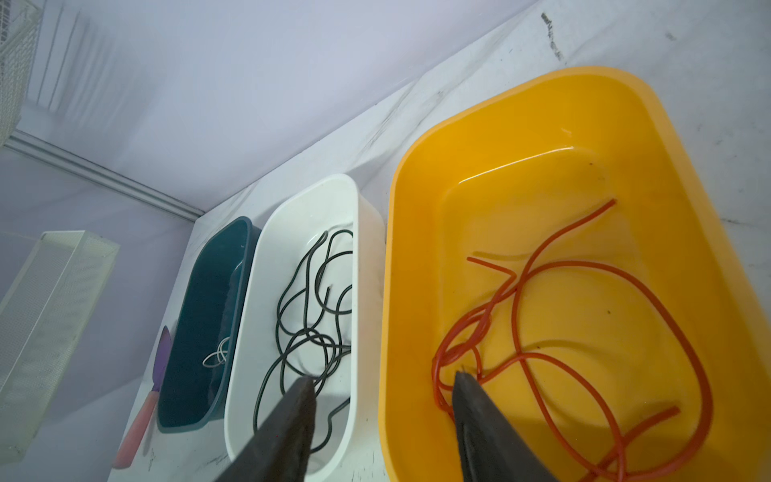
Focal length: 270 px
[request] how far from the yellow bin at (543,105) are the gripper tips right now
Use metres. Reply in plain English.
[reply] 0.202 metres.
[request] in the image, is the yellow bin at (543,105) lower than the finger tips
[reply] No.
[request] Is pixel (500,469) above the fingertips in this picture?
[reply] No.
